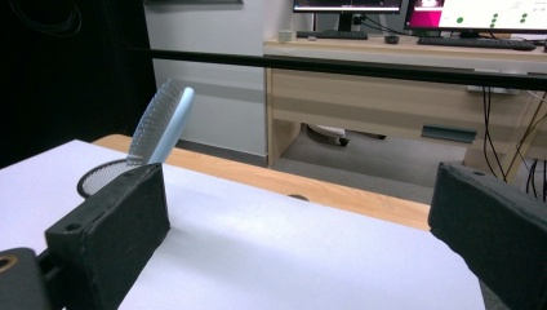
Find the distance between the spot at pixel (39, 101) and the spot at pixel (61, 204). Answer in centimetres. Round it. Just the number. 120
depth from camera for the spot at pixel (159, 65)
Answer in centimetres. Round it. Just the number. 173
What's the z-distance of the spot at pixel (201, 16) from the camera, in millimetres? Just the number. 1462
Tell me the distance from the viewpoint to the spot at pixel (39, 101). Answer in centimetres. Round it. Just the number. 131
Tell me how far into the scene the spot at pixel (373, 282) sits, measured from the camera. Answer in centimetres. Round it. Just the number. 32
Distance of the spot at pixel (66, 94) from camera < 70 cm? no
